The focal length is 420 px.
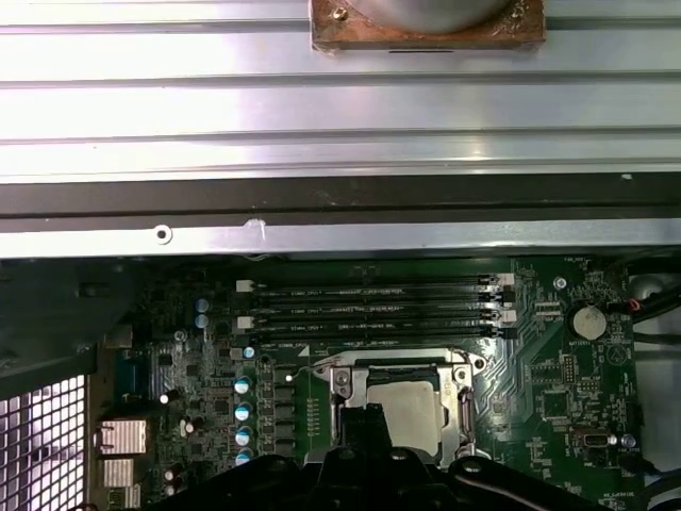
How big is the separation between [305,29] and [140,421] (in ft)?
0.854

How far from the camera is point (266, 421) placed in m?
0.244

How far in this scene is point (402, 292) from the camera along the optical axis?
0.251m

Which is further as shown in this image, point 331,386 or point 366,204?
point 331,386

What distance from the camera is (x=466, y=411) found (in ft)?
0.792

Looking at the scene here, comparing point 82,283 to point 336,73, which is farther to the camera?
point 336,73

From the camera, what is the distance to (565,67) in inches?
11.27

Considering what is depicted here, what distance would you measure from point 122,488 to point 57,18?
0.971ft

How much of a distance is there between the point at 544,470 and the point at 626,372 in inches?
3.02

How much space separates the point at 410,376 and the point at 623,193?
0.542 ft

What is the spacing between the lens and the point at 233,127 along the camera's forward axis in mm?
281

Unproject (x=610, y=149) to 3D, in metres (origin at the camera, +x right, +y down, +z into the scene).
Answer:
(0.185, -0.075, 0.284)

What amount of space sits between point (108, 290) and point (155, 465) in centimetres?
12.2

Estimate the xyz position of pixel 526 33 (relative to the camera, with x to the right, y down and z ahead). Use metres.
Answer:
(0.125, -0.151, 0.279)

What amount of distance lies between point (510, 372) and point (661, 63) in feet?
0.776

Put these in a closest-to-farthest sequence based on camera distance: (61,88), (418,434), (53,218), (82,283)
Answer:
(53,218) < (82,283) < (418,434) < (61,88)

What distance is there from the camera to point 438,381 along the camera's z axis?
242 millimetres

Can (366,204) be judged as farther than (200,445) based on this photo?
No

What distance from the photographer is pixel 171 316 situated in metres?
0.249

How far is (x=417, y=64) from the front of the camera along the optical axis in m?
0.285

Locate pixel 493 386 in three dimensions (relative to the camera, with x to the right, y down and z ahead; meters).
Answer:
(0.092, 0.075, 0.249)

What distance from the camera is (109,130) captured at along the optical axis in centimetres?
27.9

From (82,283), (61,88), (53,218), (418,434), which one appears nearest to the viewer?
(53,218)
